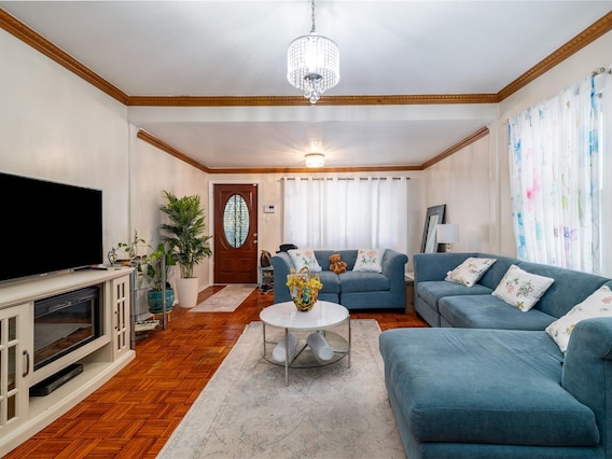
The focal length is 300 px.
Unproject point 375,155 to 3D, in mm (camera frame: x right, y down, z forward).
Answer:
(1244, -1312, 5344)

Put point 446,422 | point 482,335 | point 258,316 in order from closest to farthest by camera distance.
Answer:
point 446,422
point 482,335
point 258,316

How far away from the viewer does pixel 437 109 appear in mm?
3513

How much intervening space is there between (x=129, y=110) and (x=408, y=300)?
4327 millimetres

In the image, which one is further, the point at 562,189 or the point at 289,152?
the point at 289,152

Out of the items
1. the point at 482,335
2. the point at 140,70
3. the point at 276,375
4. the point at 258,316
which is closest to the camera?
the point at 482,335

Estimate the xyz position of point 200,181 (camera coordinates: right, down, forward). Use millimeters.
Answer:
(-2097, -965, 6193)

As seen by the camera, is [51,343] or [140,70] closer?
[51,343]

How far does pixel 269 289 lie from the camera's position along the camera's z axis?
5.78 metres

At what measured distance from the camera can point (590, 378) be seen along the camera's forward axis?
115 centimetres

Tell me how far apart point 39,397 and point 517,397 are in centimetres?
280

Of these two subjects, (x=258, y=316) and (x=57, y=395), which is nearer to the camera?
(x=57, y=395)

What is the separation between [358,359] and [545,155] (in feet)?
8.32

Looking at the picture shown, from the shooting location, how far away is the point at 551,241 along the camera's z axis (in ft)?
8.70

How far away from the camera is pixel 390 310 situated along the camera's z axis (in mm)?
4313

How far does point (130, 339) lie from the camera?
292 centimetres

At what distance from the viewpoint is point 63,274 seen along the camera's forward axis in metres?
2.53

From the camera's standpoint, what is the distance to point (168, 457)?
1629mm

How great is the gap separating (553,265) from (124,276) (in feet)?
12.5

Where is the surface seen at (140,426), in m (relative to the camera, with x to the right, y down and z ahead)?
(-1.01, 1.21, 1.91)

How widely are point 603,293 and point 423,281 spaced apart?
2.17m

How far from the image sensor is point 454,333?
1909 millimetres

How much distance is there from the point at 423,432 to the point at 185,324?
3.30 meters
